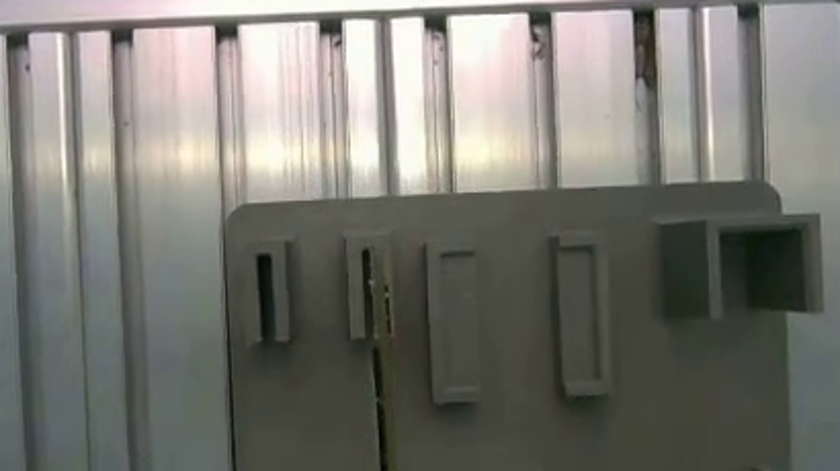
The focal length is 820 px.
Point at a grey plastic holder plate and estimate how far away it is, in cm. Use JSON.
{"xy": [580, 390], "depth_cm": 29.0}
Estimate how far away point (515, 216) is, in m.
0.300
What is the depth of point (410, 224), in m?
0.300
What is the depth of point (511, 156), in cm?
30.7
